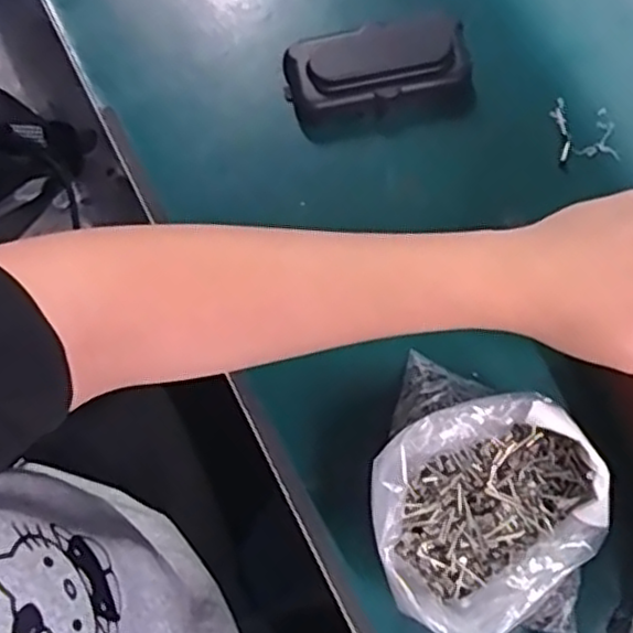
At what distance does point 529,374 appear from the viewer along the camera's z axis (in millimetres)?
415

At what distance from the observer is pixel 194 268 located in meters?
0.332

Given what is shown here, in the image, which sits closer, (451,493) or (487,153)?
(451,493)

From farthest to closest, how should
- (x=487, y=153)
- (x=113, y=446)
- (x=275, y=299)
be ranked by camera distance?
(x=113, y=446), (x=487, y=153), (x=275, y=299)

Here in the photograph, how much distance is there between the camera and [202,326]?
0.337 meters

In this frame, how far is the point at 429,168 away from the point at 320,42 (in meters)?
0.097

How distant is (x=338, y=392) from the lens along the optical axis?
418 millimetres

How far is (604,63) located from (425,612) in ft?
1.094

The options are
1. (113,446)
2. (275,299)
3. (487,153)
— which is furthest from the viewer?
(113,446)

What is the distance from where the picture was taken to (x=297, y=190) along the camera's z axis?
1.448 ft

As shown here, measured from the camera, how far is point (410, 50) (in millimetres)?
428

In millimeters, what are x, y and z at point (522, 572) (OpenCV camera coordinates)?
(95, 118, 348)

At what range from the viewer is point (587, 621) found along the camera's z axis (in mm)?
390

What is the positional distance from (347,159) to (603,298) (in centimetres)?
18.1

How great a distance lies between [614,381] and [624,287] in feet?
0.342

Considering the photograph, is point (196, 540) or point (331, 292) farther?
point (196, 540)

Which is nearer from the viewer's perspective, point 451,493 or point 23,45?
point 451,493

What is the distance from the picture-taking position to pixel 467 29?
1.481 ft

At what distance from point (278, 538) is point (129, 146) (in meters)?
0.372

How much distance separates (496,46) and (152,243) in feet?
0.831

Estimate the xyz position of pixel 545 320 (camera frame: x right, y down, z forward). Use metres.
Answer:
(0.101, 0.002, 0.331)

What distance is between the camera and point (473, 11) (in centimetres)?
45.9

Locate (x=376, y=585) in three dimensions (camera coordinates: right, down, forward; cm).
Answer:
(3.2, 14.2, 39.7)
